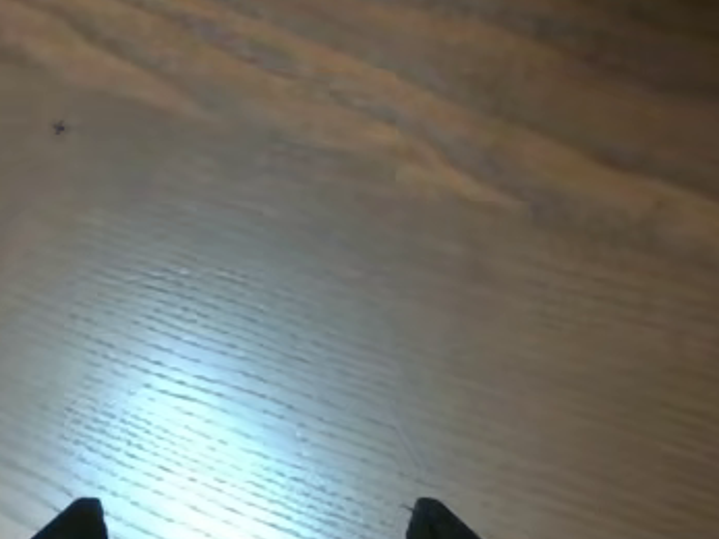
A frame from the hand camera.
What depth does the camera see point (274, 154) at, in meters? Roughly 0.227 m
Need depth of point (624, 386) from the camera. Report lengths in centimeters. Roughly 23.0 cm
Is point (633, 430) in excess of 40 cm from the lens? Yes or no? No
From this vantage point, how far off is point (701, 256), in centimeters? Roughly 22.4 cm
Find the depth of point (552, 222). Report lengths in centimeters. Roughly 22.5 cm
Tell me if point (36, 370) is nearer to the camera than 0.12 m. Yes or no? No
